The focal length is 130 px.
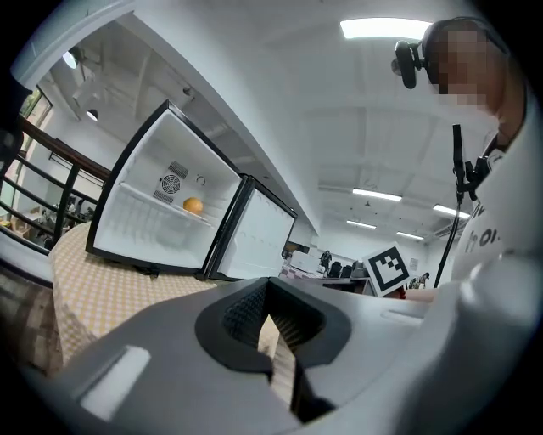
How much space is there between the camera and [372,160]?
8.345 feet

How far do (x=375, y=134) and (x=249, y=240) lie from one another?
10.587 feet

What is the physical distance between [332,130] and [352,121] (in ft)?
1.596

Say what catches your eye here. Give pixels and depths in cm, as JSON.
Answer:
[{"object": "fridge", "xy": [161, 211], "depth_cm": 45.9}]

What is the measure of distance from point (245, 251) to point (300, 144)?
281.8cm

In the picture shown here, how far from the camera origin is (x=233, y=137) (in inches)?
127.63

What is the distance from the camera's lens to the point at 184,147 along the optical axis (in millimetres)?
392

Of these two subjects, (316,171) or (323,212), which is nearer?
(316,171)

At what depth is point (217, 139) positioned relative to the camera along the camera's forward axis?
11.490 feet

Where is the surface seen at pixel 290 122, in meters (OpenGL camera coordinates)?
(0.392, 1.787, -2.123)

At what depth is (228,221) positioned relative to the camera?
0.497 meters

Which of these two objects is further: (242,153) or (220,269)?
(242,153)

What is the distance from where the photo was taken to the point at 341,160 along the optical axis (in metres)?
3.015

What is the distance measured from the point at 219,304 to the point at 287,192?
2.815 m

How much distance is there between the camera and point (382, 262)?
0.474ft

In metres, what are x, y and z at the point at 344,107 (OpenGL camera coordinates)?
(1.406, 2.044, -1.776)

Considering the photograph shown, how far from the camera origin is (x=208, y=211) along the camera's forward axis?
548 mm

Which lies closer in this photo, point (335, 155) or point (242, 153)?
point (335, 155)
